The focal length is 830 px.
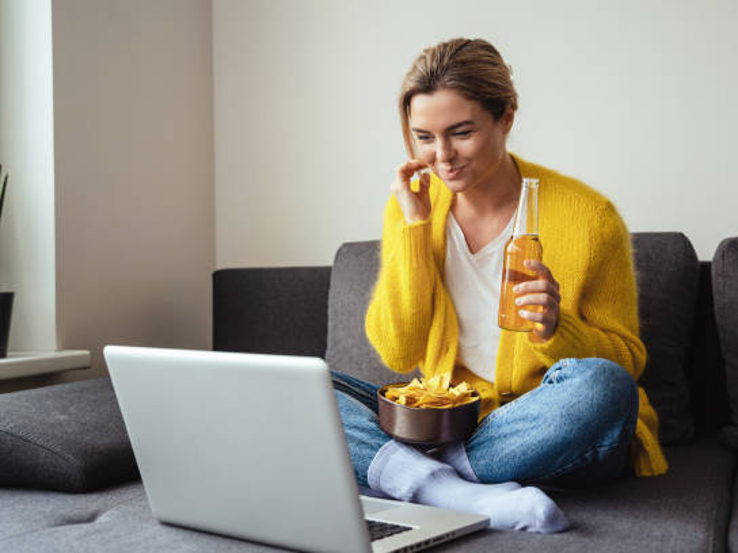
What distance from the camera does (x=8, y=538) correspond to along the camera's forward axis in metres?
1.08

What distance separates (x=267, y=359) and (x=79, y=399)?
0.80 m

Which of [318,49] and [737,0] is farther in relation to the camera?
[318,49]

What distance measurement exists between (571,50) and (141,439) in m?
1.47

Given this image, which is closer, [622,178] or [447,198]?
[447,198]

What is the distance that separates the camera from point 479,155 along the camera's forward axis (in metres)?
1.47

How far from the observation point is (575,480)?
1294mm

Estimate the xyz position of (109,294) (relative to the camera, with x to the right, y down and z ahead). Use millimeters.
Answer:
(-677, 48, 2160)

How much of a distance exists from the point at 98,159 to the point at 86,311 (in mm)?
388

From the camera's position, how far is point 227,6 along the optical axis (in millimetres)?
2511

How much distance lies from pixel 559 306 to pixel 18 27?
1482mm

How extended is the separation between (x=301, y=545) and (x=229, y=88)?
181cm

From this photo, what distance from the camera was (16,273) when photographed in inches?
78.6

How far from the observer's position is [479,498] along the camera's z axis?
117cm

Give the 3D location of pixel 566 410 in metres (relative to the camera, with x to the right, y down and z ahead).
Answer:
(0.28, 0.19, 1.19)

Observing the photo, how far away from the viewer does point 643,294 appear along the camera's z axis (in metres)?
1.68

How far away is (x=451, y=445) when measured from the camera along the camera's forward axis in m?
1.33

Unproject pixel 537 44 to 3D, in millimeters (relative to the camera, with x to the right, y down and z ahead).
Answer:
(424, -583, 2077)

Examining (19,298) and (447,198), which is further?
(19,298)

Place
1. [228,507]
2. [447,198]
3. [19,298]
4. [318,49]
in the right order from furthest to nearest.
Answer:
[318,49], [19,298], [447,198], [228,507]

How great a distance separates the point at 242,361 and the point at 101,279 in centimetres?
134

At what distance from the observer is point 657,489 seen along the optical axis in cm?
129

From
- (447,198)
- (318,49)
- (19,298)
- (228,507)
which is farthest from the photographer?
(318,49)
